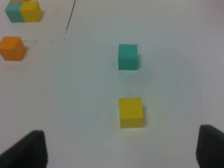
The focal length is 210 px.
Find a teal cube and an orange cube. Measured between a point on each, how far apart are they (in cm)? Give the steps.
Teal cube: at (128, 56), depth ~ 43.1 cm
Orange cube: at (12, 48), depth ~ 45.6 cm
Difference in the image plane ~ 24.7 cm
Depth difference = 45.6 - 43.1 = 2.5 cm
Distance = sqrt(difference in the image plane**2 + depth difference**2) = sqrt(24.7**2 + 2.5**2) = 24.8 cm
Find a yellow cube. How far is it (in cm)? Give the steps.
Pixel: (131, 112)
Opposite edges: (131, 98), (132, 127)
Apparent size = sqrt((132 - 131)**2 + (127 - 98)**2) = 29 px
Real size ~ 5.2 cm
Distance from the camera = focal length * real size / apparent size = 210 * 5.2 / 29 = 37.7 cm
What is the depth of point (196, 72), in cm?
44.3
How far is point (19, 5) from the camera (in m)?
0.553
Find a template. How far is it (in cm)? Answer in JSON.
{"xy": [23, 11], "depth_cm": 54.1}
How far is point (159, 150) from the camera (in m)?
0.345
